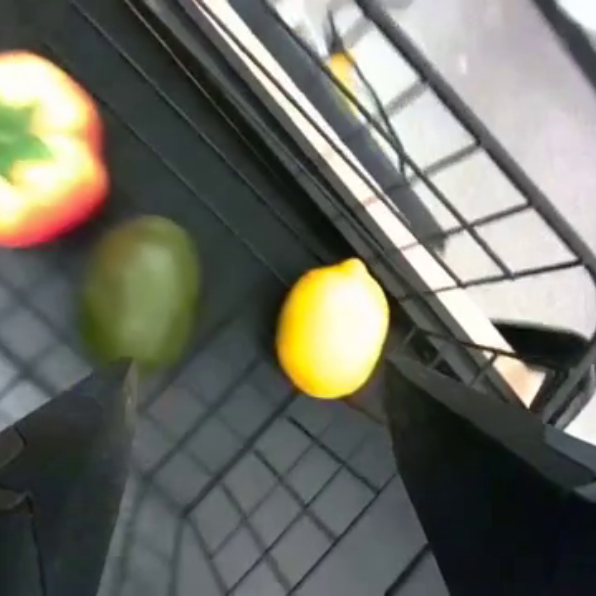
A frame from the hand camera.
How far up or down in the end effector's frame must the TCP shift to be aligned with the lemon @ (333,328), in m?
0.052 down
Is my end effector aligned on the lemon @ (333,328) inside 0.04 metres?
Nope.
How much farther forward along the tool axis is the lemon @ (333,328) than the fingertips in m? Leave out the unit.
0.145
